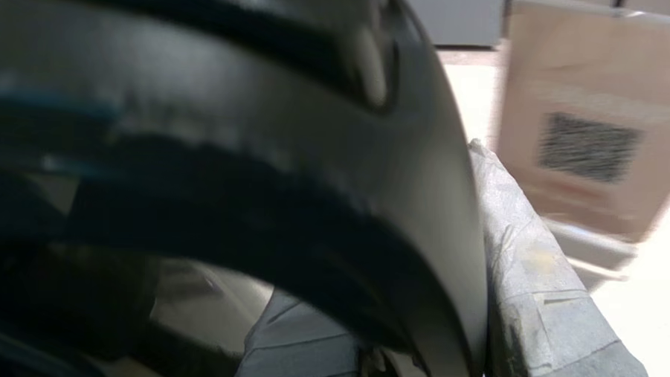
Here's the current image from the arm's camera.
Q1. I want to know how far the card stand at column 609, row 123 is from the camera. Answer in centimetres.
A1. 22.6 centimetres

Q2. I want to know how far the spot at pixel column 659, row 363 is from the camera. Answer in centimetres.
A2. 24.0 centimetres

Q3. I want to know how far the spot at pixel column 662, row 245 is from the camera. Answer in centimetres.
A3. 27.9 centimetres

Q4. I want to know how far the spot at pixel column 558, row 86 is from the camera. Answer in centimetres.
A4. 23.3 centimetres

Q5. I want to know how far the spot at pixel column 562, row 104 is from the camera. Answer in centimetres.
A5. 23.5 centimetres

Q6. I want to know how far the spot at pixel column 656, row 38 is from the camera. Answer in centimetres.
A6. 19.8 centimetres

